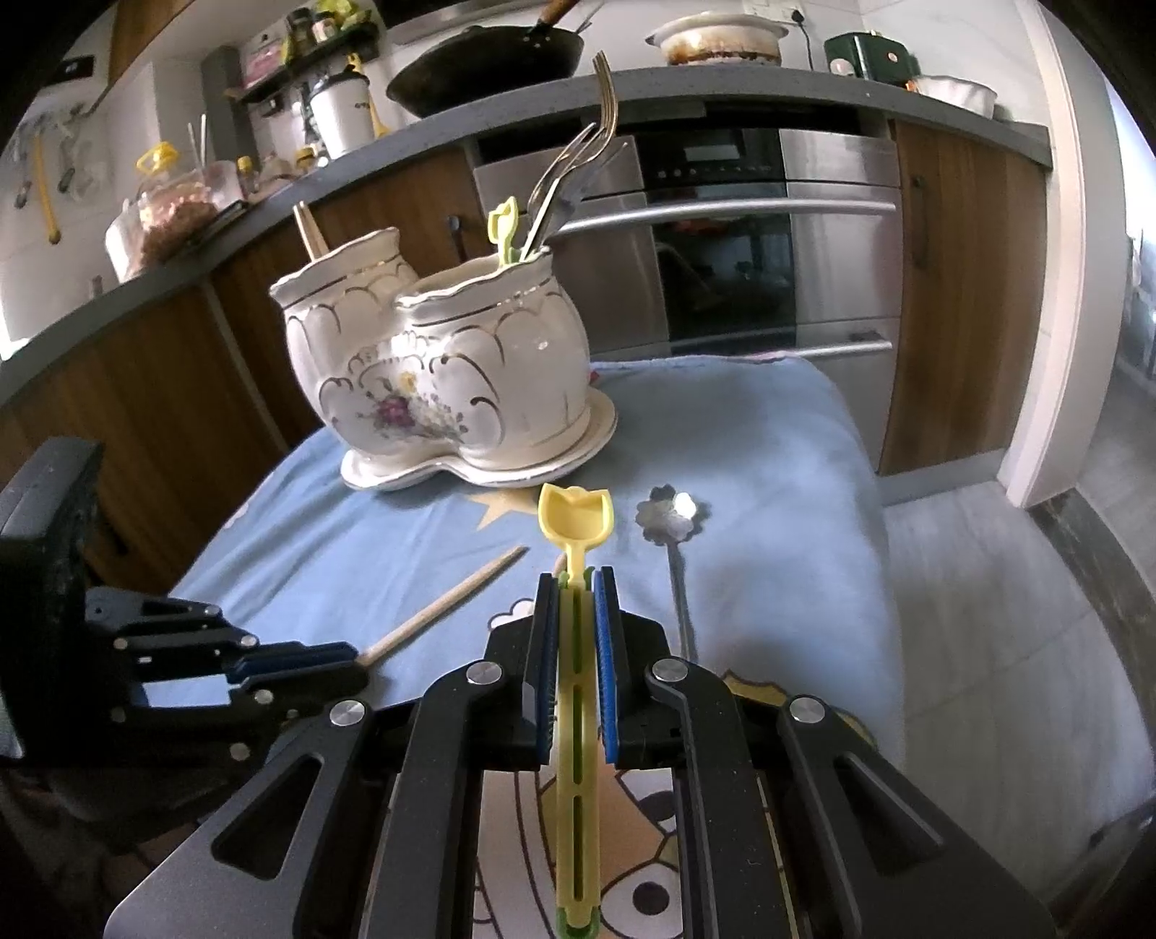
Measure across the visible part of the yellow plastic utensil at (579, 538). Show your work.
Physical size ≈ 1.9 cm
Edges: (543, 534), (604, 541)
Apparent size = sqrt((604 - 543)^2 + (541 - 534)^2) = 61 px
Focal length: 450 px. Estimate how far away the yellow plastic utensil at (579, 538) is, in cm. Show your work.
Depth = focal length * physical size / apparent size = 450 * 1.9 / 61 = 14.0 cm
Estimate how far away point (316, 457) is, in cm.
32.9
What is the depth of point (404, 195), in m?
0.455
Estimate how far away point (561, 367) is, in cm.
20.2
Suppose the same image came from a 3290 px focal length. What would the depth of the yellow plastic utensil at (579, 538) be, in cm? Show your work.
Depth = focal length * physical size / apparent size = 3290 * 1.9 / 61 = 102.5 cm
